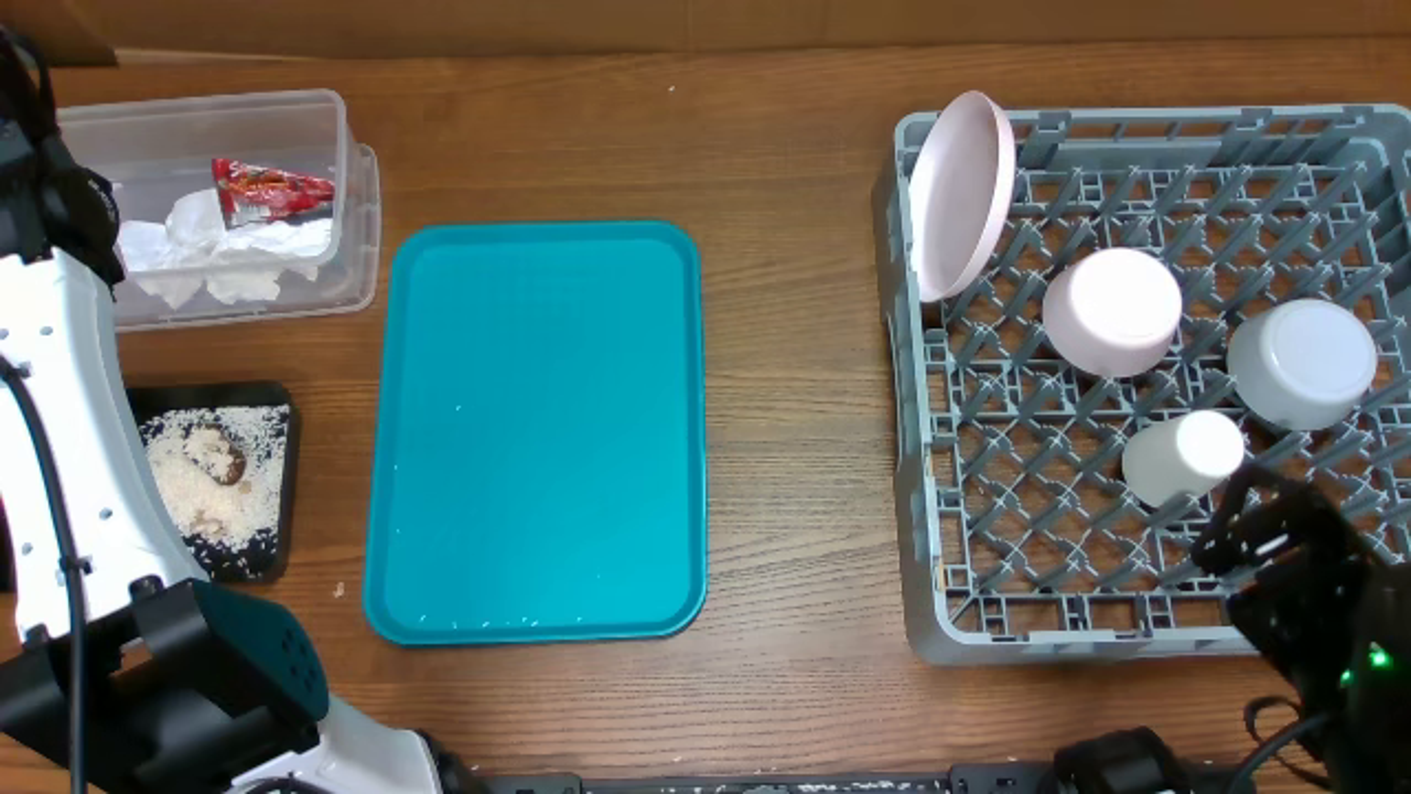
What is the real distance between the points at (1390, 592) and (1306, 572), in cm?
9.4
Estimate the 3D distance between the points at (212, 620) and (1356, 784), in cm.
46.2
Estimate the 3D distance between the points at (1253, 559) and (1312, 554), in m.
0.027
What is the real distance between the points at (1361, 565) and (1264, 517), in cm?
4.3
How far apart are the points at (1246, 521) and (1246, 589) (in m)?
0.032
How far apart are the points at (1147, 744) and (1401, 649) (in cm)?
38.2
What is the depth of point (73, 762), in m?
0.425
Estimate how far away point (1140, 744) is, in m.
0.699
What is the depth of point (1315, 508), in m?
0.464
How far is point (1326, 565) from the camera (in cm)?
45.4
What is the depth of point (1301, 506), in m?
0.465
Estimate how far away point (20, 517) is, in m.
0.425
